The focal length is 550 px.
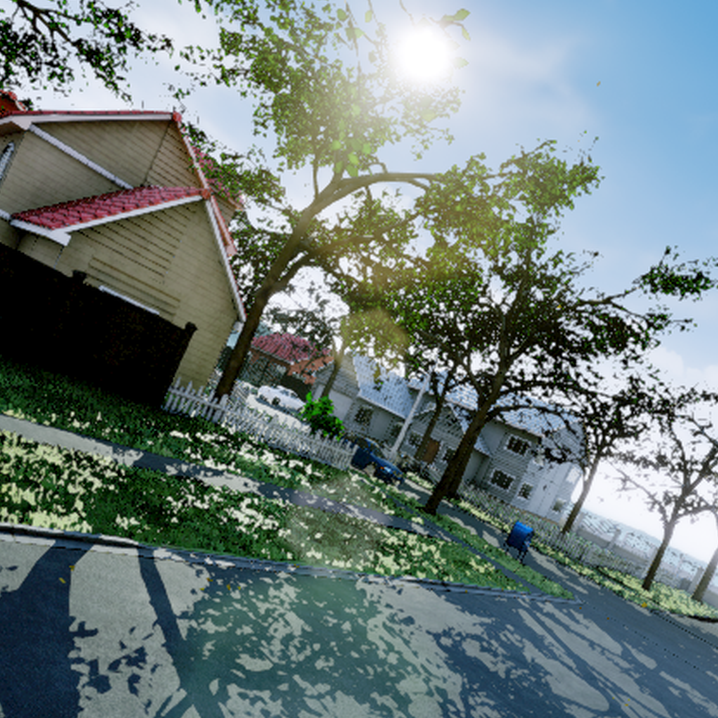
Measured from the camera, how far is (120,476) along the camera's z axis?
27.5 ft

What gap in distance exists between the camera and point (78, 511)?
6.66 m

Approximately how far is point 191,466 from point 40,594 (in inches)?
255

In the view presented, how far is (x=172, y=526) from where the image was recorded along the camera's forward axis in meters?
7.40

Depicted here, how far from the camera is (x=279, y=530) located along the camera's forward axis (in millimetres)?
9508

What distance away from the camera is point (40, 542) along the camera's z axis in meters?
5.57

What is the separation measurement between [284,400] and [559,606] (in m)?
31.9

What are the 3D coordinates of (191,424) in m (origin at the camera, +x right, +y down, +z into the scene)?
(-4.47, 1.85, 14.62)

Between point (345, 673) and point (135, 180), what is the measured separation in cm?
2095

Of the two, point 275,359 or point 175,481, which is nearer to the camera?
point 175,481

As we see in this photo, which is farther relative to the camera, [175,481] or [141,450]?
[141,450]

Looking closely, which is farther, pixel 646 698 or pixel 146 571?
pixel 646 698

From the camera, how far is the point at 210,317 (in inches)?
774

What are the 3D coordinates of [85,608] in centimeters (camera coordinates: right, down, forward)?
(-244, 225, 469)

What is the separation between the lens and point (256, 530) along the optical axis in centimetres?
901

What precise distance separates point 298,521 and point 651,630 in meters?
14.0

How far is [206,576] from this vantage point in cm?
647

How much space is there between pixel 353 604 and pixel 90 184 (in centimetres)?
1911

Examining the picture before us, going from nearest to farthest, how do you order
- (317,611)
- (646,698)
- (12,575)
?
(12,575) → (317,611) → (646,698)

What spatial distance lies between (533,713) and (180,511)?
5.65m

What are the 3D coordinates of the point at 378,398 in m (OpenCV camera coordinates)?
(1.63, 3.73, 47.01)

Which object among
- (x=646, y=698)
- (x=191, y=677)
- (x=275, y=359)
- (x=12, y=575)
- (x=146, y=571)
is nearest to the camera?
(x=191, y=677)

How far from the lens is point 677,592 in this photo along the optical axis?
3688cm
